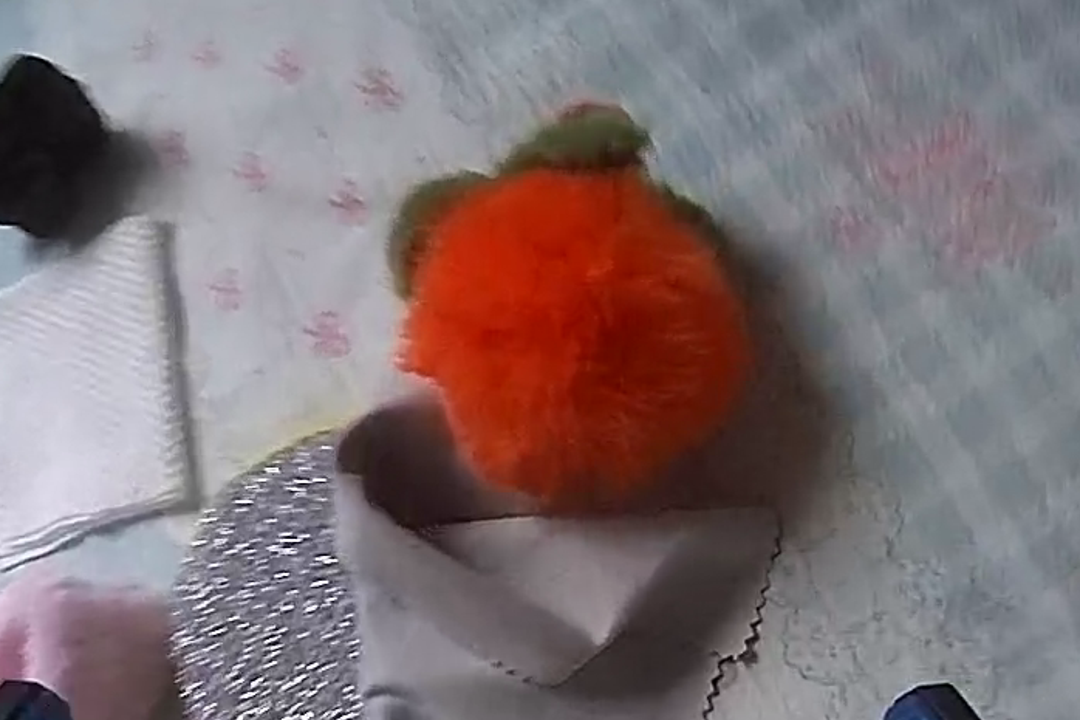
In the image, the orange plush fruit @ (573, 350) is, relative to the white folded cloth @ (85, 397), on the right.
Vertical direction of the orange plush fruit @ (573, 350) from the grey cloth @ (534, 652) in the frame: up
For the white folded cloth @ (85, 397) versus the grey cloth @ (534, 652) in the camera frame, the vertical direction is up.
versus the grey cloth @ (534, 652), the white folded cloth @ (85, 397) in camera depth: farther
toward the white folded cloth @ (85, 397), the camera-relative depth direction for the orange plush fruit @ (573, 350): farther
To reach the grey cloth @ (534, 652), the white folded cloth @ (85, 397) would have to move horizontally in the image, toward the right.
